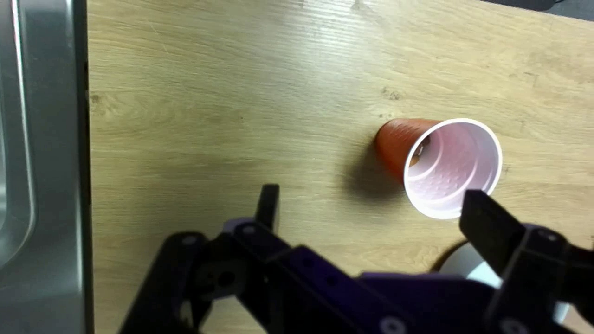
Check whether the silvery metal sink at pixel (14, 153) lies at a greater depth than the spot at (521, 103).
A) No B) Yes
A
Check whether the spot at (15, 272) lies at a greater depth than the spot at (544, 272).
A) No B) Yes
B
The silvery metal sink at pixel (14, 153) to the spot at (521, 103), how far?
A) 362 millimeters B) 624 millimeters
B
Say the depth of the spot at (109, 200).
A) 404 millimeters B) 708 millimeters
A
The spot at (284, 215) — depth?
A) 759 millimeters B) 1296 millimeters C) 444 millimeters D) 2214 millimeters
C
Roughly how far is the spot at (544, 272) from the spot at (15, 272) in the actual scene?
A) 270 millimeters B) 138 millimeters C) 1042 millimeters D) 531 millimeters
D
